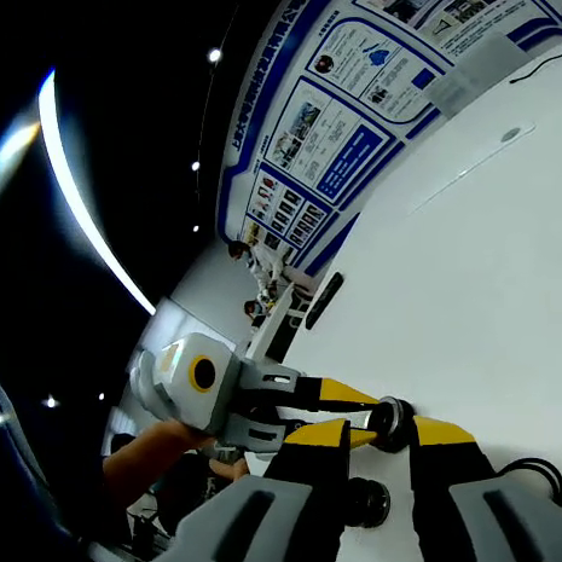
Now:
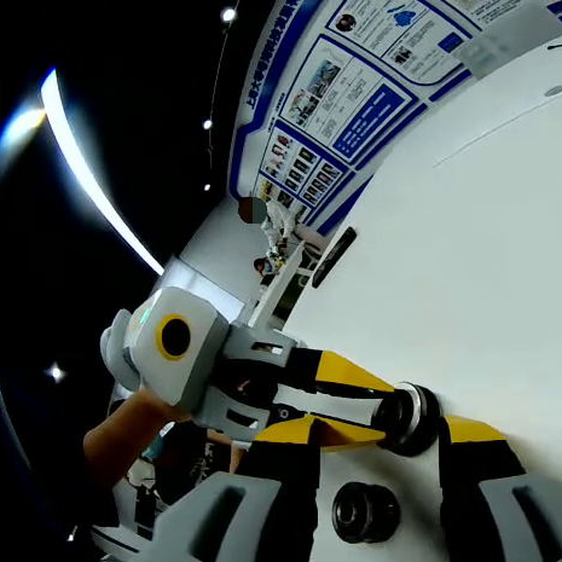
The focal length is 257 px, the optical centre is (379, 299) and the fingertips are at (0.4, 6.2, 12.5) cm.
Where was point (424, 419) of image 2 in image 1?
[401, 423]
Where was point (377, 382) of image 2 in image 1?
[366, 398]
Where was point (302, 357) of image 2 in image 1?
[306, 384]
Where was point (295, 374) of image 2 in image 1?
[301, 397]
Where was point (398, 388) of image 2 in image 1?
[382, 401]
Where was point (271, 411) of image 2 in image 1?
[287, 426]
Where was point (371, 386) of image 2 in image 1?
[362, 400]
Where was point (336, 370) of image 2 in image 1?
[335, 391]
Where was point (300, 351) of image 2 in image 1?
[304, 379]
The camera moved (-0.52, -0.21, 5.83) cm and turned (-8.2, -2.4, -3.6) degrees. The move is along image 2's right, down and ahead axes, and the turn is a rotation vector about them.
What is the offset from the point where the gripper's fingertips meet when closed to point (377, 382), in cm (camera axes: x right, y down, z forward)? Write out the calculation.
Same point in image 1: (366, 398)
Lens distortion: too large to triangulate
Depth ≈ 14.0 cm
Right of the camera ≈ -0.1 cm
Down from the camera ≈ 4.7 cm
From the fingertips = (right, down, depth) − fingertips = (-0.1, 4.7, 14.0) − (0.4, 6.2, 12.5) = (-0.5, -1.5, 1.5) cm
Between the fingers? maybe
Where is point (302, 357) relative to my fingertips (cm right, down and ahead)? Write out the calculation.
Same point in image 1: (306, 384)
Lens distortion: too large to triangulate
Depth ≈ 15.3 cm
Right of the camera ≈ -4.8 cm
Down from the camera ≈ 3.6 cm
From the fingertips = (right, down, depth) − fingertips = (-4.8, 3.6, 15.3) − (0.4, 6.2, 12.5) = (-5.2, -2.6, 2.8) cm
Between the fingers? no
